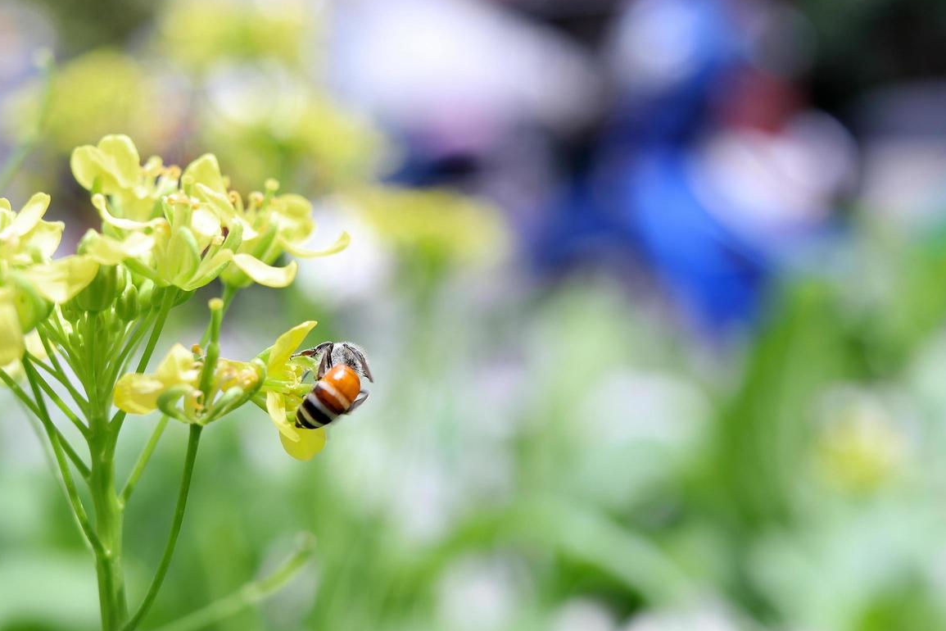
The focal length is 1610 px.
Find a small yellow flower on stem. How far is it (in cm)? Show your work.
Location: (290, 400)
Opposite edges: (283, 333), (297, 458)
Apparent size = √((297 − 283)² + (458 − 333)²) = 126 px
Actual size ≈ 1.1 cm
Depth = focal length × actual size / apparent size = 1610 × 1.1 / 126 = 14.1 cm
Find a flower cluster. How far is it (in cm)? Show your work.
Location: (192, 221)
Opposite edges: (77, 179), (341, 249)
Apparent size = √((341 − 77)² + (249 − 179)²) = 273 px
Actual size ≈ 2.3 cm
Depth = focal length × actual size / apparent size = 1610 × 2.3 / 273 = 13.6 cm
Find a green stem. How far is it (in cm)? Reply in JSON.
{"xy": [106, 593], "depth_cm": 13.1}
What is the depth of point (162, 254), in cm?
13.0
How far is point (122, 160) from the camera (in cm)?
13.5
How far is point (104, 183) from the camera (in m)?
0.134
